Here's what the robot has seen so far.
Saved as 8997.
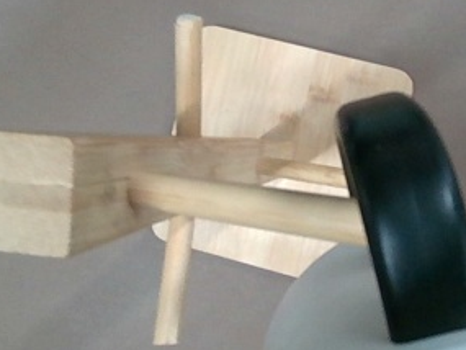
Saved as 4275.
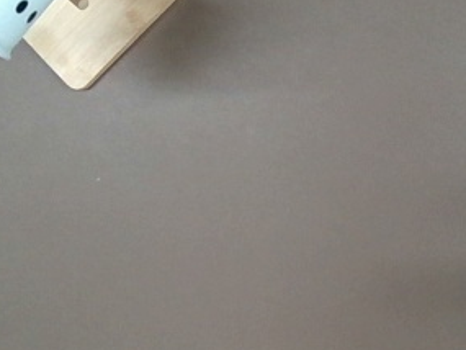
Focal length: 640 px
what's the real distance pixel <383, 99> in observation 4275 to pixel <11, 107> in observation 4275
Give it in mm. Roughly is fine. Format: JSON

{"answer_mm": 380}

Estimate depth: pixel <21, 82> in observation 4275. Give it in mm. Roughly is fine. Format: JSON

{"answer_mm": 679}

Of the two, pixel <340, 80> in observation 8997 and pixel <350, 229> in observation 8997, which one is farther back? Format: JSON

{"answer": "pixel <340, 80> in observation 8997"}

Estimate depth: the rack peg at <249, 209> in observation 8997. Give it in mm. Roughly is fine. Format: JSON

{"answer_mm": 145}

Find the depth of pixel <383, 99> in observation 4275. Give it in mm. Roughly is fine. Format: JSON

{"answer_mm": 619}

